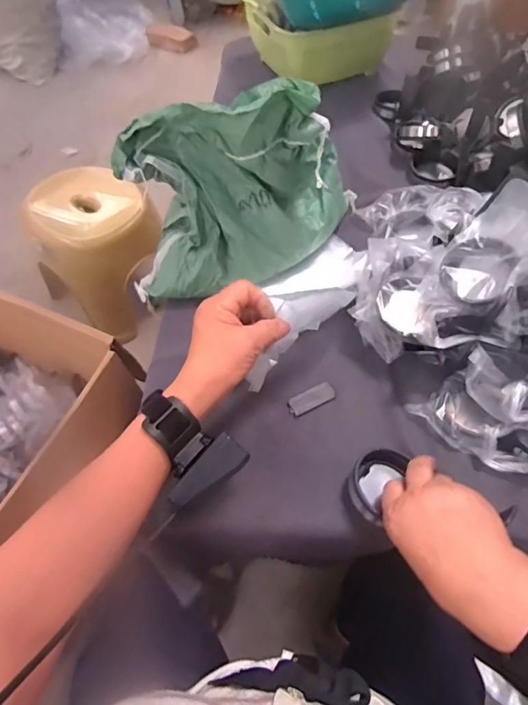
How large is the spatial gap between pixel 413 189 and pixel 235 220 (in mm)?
257

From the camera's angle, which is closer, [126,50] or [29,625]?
[29,625]

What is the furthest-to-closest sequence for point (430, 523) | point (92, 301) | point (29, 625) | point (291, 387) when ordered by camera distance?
point (92, 301) → point (291, 387) → point (430, 523) → point (29, 625)

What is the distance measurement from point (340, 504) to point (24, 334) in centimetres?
73.1

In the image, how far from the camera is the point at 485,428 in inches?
17.27

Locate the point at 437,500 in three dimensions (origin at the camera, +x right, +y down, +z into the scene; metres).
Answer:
(0.129, 0.111, 0.355)

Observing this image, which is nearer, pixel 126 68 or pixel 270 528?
pixel 270 528

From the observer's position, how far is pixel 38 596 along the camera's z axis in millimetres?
310

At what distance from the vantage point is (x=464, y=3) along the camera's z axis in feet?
2.578

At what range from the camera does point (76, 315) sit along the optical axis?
4.152 ft

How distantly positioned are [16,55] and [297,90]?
1.884m

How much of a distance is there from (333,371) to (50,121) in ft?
6.084

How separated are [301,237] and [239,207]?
0.080 metres

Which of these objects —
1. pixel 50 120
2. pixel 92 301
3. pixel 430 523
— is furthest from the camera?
pixel 50 120

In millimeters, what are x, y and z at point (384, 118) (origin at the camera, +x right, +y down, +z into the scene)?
(199, -386, 785)

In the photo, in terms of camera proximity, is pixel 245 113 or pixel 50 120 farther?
pixel 50 120

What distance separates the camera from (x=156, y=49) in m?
1.926

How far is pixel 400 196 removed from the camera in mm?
634

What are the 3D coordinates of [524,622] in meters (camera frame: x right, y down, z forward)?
(0.156, 0.162, 0.285)

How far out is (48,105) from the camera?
72.68 inches

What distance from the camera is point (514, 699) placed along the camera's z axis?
51.1cm

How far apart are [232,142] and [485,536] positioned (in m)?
0.414

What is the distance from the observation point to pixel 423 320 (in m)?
0.468
